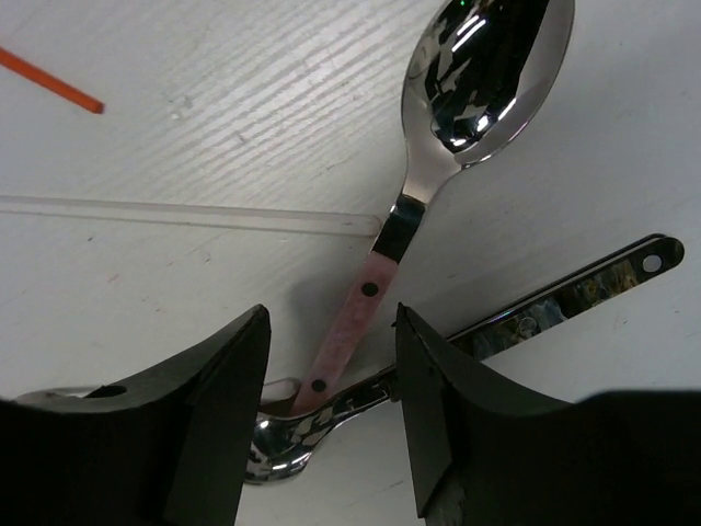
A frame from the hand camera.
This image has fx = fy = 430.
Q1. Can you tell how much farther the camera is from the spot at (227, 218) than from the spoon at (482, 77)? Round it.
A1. Something like 0.03 m.

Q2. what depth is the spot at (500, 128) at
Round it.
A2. It's about 0.13 m away.

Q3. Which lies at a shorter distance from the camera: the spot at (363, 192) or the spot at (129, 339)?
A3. The spot at (363, 192).

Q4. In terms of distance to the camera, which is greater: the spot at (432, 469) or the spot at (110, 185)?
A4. The spot at (110, 185) lies farther out.

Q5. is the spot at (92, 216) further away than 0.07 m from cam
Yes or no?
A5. Yes.

